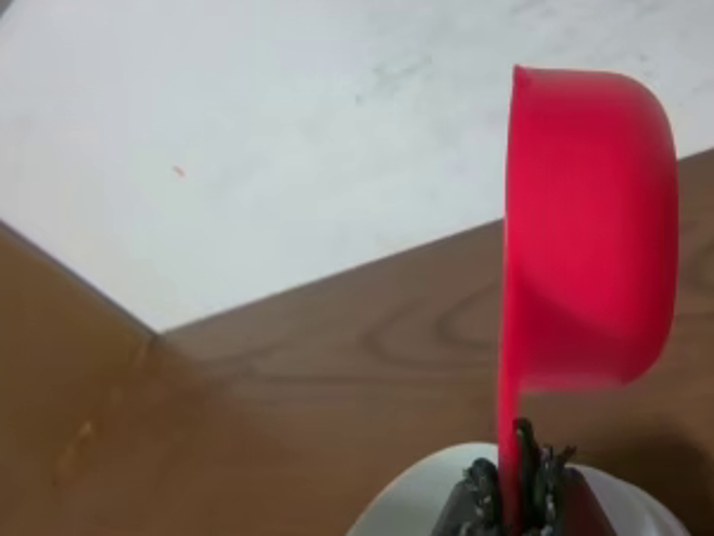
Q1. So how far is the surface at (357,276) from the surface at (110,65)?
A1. around 27.2 cm

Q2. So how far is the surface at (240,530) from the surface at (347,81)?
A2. around 33.3 cm

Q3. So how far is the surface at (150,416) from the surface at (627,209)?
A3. around 84.5 cm

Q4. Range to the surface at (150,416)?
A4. around 88.3 cm

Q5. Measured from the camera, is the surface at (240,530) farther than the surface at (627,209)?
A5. yes

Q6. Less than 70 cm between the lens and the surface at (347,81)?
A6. yes

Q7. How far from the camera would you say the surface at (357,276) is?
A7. around 73.2 cm

